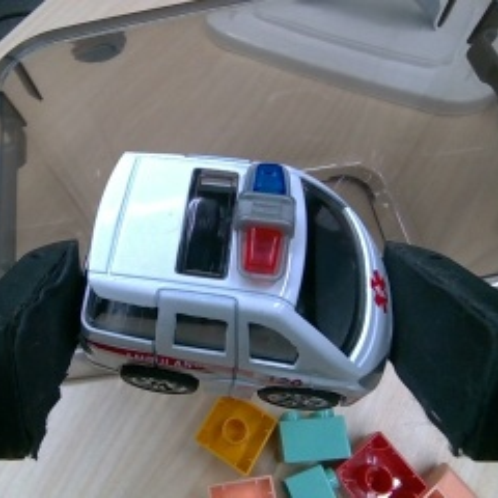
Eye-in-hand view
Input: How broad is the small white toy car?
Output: 0.060 m.
